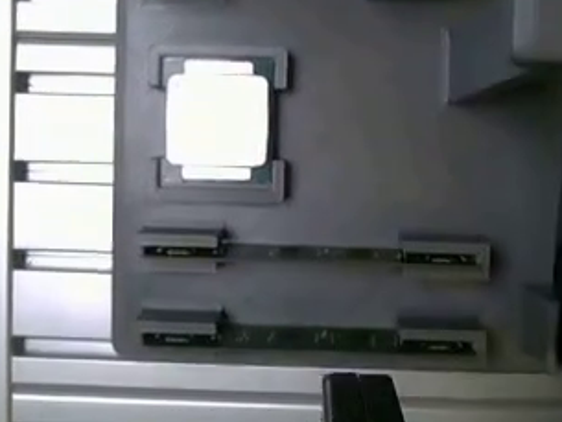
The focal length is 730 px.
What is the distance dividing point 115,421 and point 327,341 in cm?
10.4

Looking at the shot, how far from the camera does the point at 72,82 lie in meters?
0.325

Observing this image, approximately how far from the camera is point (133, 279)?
0.322 meters

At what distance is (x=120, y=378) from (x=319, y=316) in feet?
0.313

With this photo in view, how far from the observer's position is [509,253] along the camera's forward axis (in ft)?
1.016

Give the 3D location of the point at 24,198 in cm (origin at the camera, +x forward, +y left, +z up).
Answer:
(32.9, 11.5, 0.6)

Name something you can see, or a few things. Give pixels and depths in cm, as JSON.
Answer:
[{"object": "ram", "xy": [312, 332], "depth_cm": 31.9}, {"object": "grey holder tray", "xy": [360, 144], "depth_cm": 31.0}]

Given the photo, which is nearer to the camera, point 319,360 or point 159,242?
point 159,242

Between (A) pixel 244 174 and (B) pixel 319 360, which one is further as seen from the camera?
(B) pixel 319 360

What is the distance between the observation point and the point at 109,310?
0.329 metres

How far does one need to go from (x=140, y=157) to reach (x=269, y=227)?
0.064m

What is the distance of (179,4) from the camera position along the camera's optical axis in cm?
31.0

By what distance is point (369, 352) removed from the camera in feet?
1.052

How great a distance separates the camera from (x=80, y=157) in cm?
32.6

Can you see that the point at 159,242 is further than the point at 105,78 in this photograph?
No

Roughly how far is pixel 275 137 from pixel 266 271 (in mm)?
58

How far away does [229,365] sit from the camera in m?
0.328

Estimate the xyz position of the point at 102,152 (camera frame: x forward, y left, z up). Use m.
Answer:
(0.324, 0.079, 0.026)
